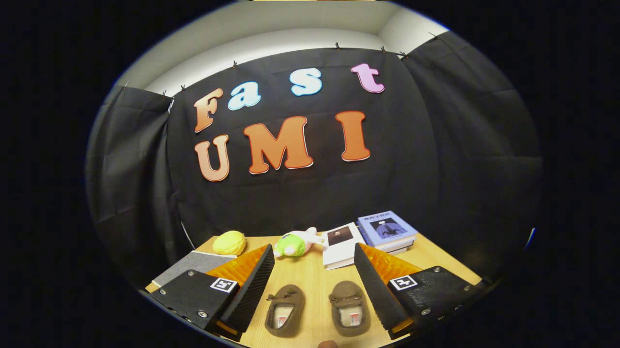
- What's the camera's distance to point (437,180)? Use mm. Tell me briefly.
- In this image, the depth of point (437,180) is roughly 779 mm.
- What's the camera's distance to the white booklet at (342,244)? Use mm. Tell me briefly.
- In this image, the depth of the white booklet at (342,244) is roughly 526 mm.
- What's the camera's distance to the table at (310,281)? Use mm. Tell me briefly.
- In this image, the depth of the table at (310,281) is roughly 402 mm.
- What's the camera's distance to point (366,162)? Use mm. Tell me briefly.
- In this image, the depth of point (366,162) is roughly 799 mm.
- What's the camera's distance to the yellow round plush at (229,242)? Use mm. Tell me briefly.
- In this image, the depth of the yellow round plush at (229,242) is roughly 568 mm.
